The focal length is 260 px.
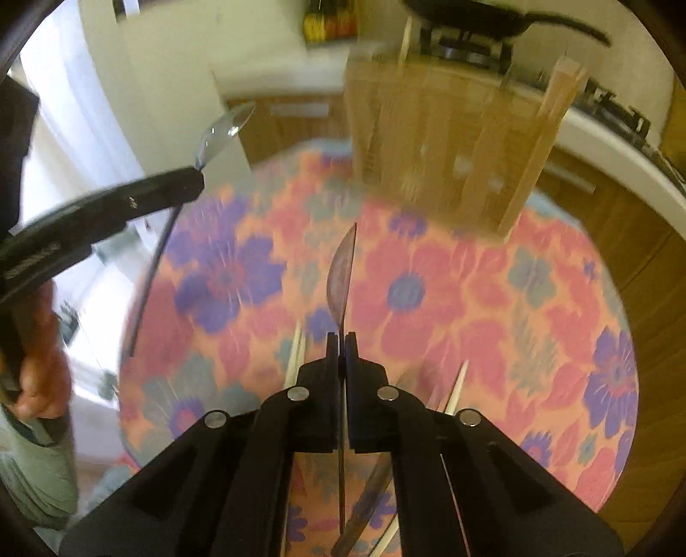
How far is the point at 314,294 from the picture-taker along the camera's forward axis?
229 mm

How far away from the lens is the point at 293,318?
0.720 ft

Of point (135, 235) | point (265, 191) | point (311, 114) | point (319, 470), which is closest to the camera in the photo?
point (319, 470)

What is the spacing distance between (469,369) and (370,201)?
0.652 feet

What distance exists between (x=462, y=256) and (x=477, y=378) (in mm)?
116

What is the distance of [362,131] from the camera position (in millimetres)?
224

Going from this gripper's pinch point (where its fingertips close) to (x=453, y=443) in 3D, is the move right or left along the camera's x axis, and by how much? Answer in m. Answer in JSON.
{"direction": "right", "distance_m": 0.031}

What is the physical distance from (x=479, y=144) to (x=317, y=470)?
0.904 feet

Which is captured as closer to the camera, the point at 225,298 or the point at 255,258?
the point at 225,298

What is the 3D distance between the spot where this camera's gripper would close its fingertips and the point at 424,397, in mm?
91

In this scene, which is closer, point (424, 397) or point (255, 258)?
point (424, 397)

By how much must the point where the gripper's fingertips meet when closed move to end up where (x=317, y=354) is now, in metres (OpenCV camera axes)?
(-0.020, 0.023, 0.072)

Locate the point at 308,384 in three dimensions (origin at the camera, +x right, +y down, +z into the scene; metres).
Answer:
(-0.012, 0.037, 0.087)

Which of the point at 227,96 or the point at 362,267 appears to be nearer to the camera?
the point at 362,267

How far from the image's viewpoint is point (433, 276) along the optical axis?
226mm

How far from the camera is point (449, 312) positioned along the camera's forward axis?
206mm

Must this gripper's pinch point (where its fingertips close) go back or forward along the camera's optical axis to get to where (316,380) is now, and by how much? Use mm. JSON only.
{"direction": "back", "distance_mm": 41}

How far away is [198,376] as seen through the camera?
0.651ft

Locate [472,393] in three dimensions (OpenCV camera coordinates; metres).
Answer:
(0.100, 0.088, 0.170)

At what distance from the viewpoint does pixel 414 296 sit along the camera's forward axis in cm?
21.8

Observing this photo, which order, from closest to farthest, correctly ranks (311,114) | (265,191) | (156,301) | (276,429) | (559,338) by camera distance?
(276,429)
(559,338)
(156,301)
(265,191)
(311,114)

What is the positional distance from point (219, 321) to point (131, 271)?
801 mm

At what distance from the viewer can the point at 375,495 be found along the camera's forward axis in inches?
5.48

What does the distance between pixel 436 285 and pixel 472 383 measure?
3.54 inches

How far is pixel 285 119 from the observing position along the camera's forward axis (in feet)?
1.570

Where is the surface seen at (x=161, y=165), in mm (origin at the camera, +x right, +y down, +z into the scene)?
(-379, -240, 423)

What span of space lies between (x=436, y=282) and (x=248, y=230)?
0.672 ft
